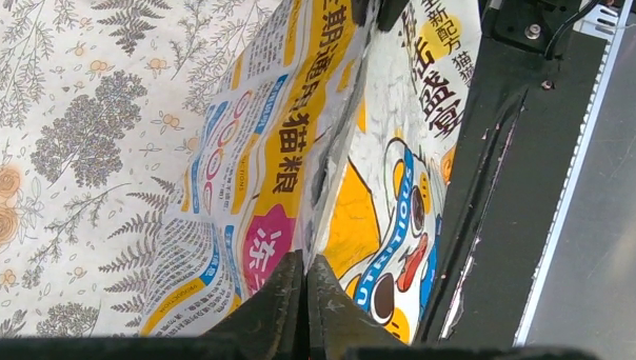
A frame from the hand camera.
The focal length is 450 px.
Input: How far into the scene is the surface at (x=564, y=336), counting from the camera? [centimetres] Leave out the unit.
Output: 38.1
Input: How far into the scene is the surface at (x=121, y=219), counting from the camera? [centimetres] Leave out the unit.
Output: 41.4
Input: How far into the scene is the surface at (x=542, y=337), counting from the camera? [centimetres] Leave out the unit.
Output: 38.1
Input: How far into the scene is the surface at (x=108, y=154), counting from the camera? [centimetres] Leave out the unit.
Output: 43.0
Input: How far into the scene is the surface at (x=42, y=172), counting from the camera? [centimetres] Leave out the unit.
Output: 42.6
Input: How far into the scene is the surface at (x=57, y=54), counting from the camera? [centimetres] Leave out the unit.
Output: 45.7
